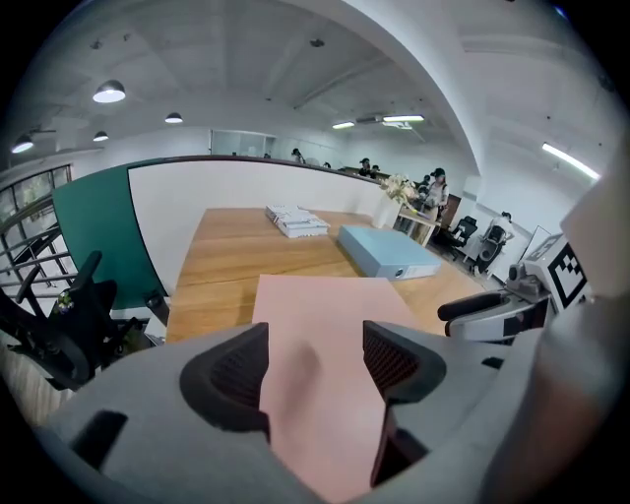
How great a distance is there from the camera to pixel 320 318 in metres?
0.18

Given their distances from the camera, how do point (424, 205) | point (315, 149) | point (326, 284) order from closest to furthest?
point (326, 284), point (424, 205), point (315, 149)

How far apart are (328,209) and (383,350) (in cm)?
86.7

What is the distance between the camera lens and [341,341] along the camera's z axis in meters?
0.16

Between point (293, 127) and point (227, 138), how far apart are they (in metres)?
2.52

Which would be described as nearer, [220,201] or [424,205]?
[220,201]

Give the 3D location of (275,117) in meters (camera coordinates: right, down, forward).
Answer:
(-1.441, -4.923, 4.344)

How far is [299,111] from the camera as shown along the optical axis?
4456 millimetres

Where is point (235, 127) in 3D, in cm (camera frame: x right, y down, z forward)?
(-278.0, -435.8, 402.2)

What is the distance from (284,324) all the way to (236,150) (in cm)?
648.3

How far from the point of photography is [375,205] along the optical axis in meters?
1.04

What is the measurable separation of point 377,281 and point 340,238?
0.880ft

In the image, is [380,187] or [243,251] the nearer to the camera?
[243,251]

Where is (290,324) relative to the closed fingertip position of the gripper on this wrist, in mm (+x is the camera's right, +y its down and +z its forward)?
(-36, 37, 57)

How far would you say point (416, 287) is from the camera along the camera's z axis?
36.9cm

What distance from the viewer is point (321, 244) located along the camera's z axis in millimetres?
480

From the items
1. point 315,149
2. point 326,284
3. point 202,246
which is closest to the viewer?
point 326,284

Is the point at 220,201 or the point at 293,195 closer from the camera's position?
the point at 220,201

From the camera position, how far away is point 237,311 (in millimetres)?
218

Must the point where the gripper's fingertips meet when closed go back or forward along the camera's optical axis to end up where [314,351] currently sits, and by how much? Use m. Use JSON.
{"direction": "forward", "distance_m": 0.032}

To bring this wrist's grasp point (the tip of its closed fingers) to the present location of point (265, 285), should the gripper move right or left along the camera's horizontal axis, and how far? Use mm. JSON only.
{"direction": "left", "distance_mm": 80}

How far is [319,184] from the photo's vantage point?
76.4 centimetres

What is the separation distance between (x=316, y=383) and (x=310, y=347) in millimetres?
38

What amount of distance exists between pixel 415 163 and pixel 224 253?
5.57 m

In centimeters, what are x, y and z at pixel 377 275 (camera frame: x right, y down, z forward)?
(15.5, 6.3, 34.2)

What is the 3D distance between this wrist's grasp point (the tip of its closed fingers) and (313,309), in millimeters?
88

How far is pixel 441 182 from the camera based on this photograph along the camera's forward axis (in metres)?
1.88
